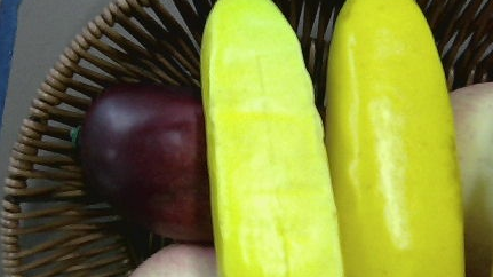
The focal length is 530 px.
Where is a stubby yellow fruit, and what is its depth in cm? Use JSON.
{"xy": [276, 224], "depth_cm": 13.2}
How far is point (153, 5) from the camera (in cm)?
20.0
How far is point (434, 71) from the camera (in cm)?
16.1
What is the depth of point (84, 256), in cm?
23.0
